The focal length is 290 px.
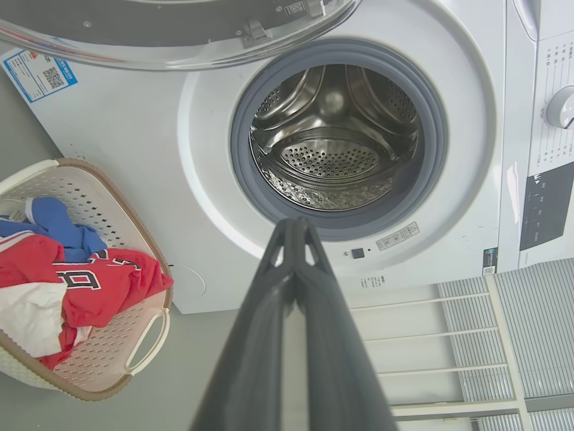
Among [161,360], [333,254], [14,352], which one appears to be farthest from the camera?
[161,360]

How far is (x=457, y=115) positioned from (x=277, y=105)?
27.5cm

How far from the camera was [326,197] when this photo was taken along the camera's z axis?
0.55 meters

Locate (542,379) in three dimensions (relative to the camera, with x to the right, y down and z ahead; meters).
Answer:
(1.321, 0.855, 1.403)

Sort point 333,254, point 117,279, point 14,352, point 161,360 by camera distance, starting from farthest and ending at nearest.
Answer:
1. point 161,360
2. point 333,254
3. point 117,279
4. point 14,352

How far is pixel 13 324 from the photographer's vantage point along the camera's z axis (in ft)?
1.17

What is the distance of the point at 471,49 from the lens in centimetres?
35.0

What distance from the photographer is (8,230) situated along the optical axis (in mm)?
387

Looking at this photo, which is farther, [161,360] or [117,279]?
[161,360]

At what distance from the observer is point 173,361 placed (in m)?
0.73

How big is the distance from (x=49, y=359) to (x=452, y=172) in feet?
2.17

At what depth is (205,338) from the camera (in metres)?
0.86

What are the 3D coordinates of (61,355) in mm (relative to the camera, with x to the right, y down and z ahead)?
(-338, 211, 453)

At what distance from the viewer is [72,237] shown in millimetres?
463

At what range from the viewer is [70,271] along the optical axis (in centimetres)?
41.6

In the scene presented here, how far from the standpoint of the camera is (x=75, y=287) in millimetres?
421

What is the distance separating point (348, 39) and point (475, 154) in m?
0.26

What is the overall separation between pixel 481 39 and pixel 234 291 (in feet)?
2.04

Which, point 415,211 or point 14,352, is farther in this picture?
point 415,211

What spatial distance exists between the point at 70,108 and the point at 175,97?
0.19m

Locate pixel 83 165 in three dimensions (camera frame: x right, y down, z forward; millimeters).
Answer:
(-295, -73, 436)

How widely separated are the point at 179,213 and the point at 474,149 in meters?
0.52

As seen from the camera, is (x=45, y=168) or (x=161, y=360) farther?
(x=161, y=360)
